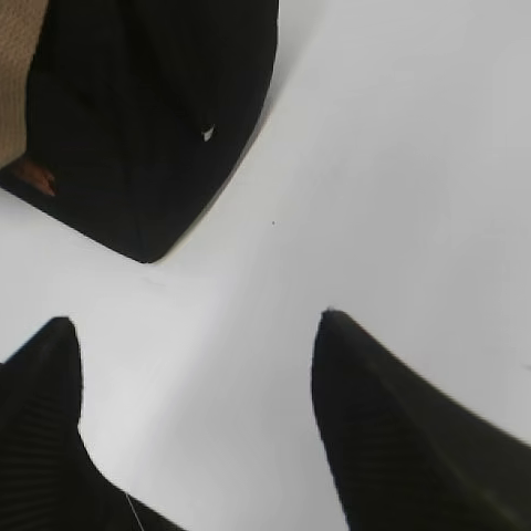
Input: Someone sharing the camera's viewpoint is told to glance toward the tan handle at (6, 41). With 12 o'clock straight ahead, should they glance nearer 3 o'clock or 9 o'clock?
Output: 9 o'clock
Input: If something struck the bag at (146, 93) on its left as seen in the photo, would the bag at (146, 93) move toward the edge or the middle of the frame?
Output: the middle
